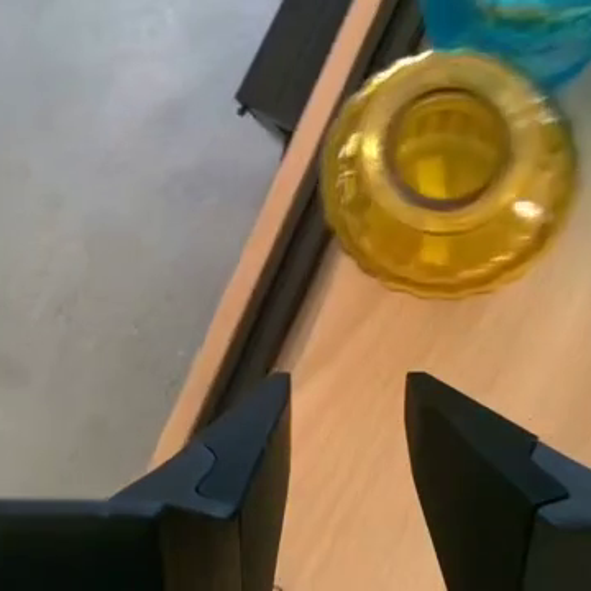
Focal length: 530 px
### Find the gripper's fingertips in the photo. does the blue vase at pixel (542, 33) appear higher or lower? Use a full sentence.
In the photo, the blue vase at pixel (542, 33) appears higher than the gripper's fingertips.

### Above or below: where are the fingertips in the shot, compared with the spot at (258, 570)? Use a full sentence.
In the shot, the fingertips are above the spot at (258, 570).

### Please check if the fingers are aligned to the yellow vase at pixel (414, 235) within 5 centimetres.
Yes

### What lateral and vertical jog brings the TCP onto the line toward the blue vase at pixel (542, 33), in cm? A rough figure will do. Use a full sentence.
Lining up the fingers on the blue vase at pixel (542, 33) means moving them 5 centimetres right and 7 centimetres up.

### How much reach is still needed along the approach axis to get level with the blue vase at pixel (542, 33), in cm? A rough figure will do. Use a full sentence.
The blue vase at pixel (542, 33) lies ahead of the gripper tips, along the gripper axis, by 4 centimetres.

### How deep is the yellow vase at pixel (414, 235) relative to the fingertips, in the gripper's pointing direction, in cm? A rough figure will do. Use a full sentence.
The gripper's remaining advance to be level with the yellow vase at pixel (414, 235) is 3 centimetres.

